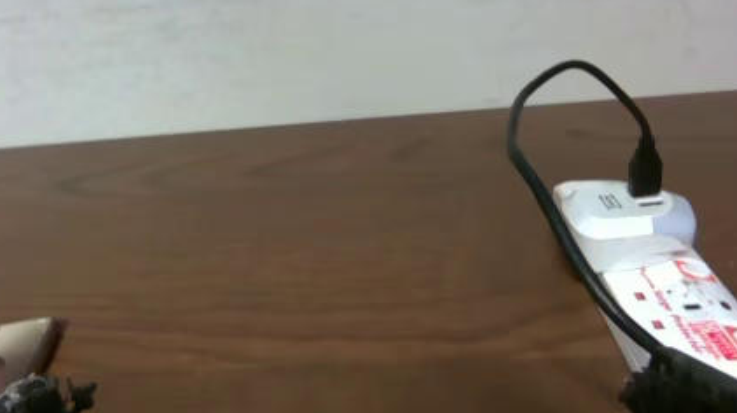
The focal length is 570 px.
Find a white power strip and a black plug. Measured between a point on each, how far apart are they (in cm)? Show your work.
White power strip: pixel (634, 231), depth ~ 31.0 cm
Black plug: pixel (646, 167), depth ~ 32.0 cm
Gap in the image plane ~ 3.8 cm
Depth gap = 32.0 - 31.0 = 1.0 cm
Distance = sqrt(gap in the image plane**2 + depth gap**2) = sqrt(3.8**2 + 1.0**2) = 3.9 cm
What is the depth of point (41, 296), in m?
0.403
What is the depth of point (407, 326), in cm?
33.9
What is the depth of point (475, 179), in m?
0.475
